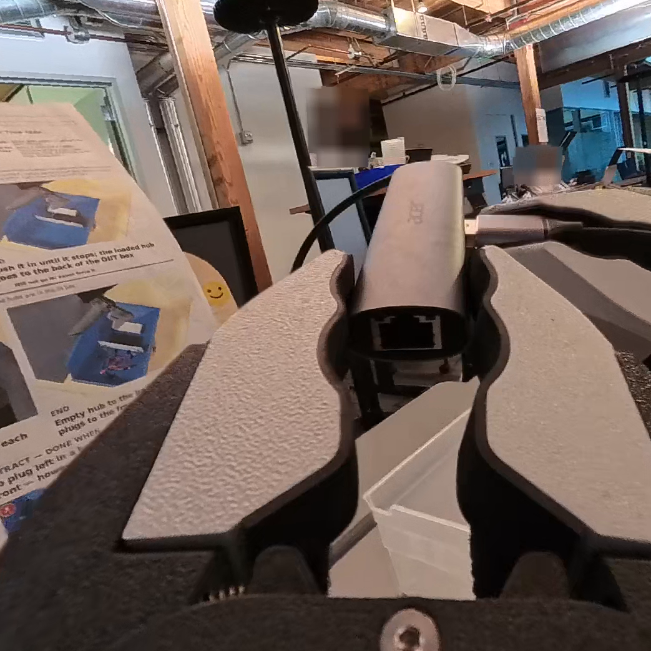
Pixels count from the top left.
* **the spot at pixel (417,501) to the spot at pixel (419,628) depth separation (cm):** 43.6
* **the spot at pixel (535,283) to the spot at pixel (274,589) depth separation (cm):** 4.5
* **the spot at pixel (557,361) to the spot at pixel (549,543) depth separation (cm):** 2.2
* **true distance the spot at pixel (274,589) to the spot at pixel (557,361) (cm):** 5.8
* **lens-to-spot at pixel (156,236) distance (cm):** 48.5
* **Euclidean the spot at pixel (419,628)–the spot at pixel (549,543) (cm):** 2.2
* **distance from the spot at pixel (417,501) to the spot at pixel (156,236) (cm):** 34.6
